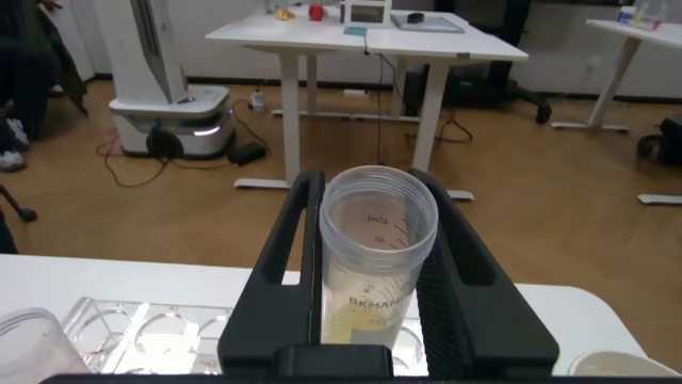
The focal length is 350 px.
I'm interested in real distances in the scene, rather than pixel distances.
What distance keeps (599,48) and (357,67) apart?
6.669ft

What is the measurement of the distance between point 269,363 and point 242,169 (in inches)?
73.81

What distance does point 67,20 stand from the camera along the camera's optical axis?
9.035 ft

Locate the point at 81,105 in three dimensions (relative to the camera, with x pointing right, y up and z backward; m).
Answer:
(-1.745, 0.616, -2.329)

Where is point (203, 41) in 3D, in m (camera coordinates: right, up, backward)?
(-1.166, 1.334, -2.968)

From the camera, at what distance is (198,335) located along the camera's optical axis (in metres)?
0.216

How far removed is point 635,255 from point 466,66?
1.943 meters

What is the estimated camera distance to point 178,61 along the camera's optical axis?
1932 mm

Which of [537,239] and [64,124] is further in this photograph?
[64,124]

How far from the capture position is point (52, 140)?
208.2cm

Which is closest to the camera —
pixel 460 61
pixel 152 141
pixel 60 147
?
pixel 460 61

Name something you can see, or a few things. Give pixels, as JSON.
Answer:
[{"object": "tube", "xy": [376, 266]}]

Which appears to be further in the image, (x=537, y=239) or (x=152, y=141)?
(x=152, y=141)

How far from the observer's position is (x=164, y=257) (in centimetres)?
132.1

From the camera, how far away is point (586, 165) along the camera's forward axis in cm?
207.0

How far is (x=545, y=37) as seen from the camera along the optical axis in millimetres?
2838

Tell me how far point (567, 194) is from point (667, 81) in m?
2.304

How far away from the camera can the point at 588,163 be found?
2.096 m
